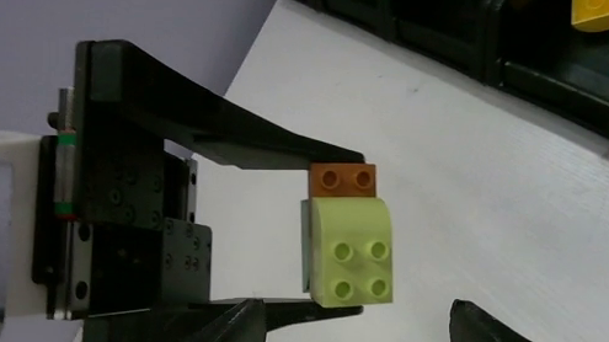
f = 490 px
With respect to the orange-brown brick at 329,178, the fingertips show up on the right side of the frame.
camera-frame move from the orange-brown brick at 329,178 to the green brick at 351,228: 1cm to the right, 2cm down and 1cm back
